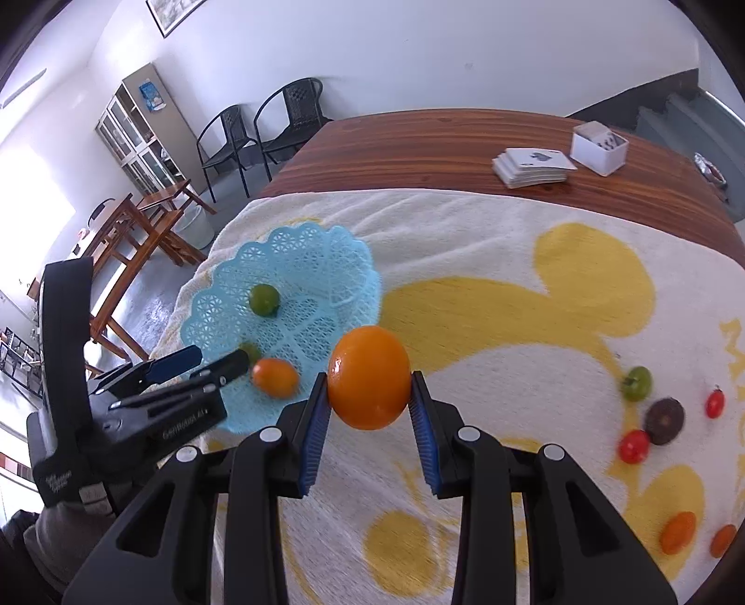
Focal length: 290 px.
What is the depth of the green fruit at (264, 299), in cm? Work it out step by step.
Real size ~ 3.5 cm
Edges: (263, 317), (265, 283)
Size in the image = sqrt((265 - 263)**2 + (317 - 283)**2) = 34 px
Depth = focal length * real size / size in the image = 290 * 3.5 / 34 = 29.9 cm
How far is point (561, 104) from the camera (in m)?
1.080
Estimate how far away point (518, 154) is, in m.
0.328
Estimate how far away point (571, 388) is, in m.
0.179
